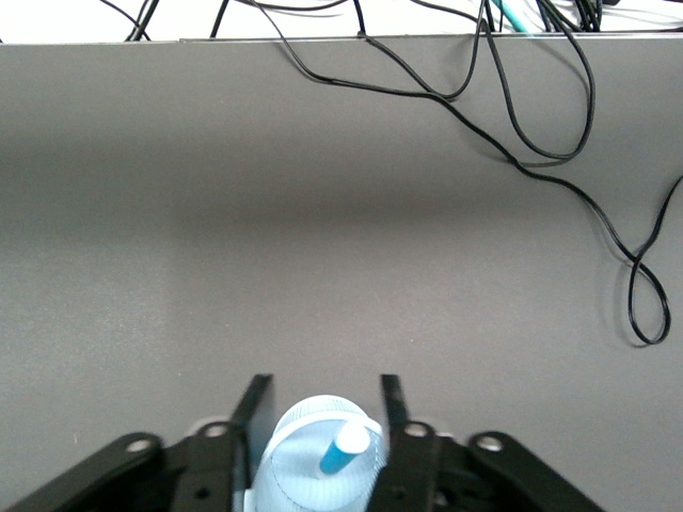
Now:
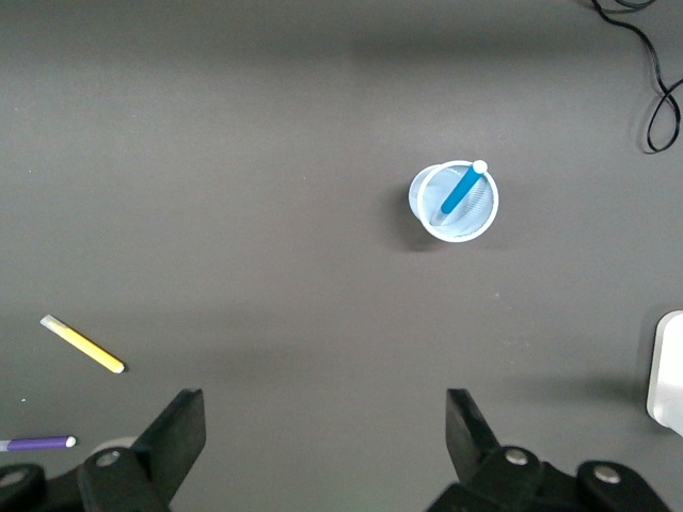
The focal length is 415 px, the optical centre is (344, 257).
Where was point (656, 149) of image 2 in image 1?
[649, 340]
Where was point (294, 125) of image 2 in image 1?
[65, 346]
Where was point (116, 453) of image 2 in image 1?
on the gripper
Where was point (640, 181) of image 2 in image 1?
[645, 392]
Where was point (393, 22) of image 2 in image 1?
[232, 187]
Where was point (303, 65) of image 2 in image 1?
[90, 251]
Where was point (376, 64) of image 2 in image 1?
[207, 244]
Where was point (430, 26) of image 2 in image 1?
[288, 189]
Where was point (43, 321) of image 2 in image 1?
out of view
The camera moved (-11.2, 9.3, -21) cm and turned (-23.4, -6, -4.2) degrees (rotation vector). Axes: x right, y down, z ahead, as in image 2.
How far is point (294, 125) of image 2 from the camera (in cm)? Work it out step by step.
Match in image 1: (65, 346)
Lens distortion: small
Without the rotation = (65, 346) rotated by (23.4, 6, 4.2) degrees = (124, 156)
Disparity in x = 124 − 294 = -170 px
Pixels from centre = 124 − 344 = -220 px
Depth = (focal length × move right − pixels from centre × move ahead) ÷ disparity = (415 × (-11.2) − (-220) × (-21)) ÷ (-170) = (-4648 − 4620) ÷ (-170) = -9268 ÷ (-170) = 54.5 cm
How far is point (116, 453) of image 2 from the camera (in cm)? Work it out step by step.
Match in image 1: it moves with the camera, so can't triangulate
Estimated depth ≈ 10.7 cm
